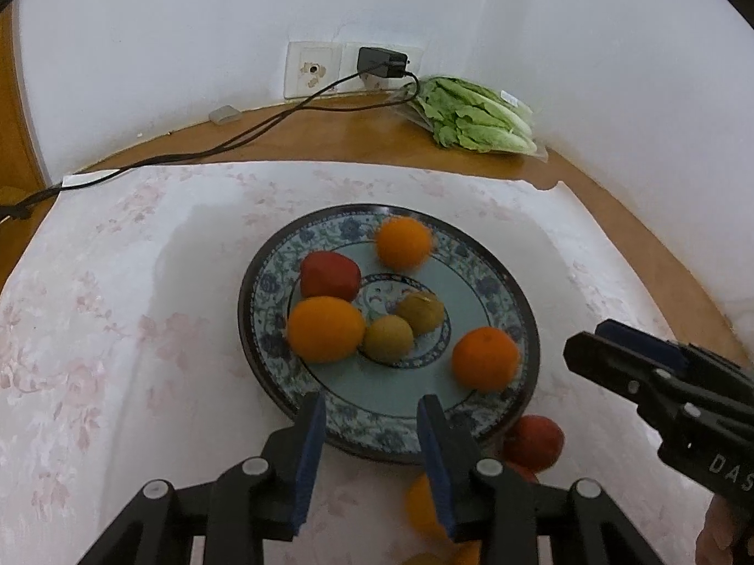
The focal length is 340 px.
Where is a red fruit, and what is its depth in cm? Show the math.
Position in the image: (329, 274)
Edge pixels: (299, 273), (361, 278)
Size in pixels = √((361 - 299)² + (278 - 273)²) = 62 px
Actual size ≈ 3.3 cm
Depth = focal length × actual size / size in pixels = 340 × 3.3 / 62 = 18.1 cm
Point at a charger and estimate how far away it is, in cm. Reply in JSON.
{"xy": [380, 62], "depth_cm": 37.5}
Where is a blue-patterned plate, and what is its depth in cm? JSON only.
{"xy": [259, 309], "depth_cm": 17.1}
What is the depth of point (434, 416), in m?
0.102
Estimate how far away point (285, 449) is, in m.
0.088
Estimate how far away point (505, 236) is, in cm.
27.7
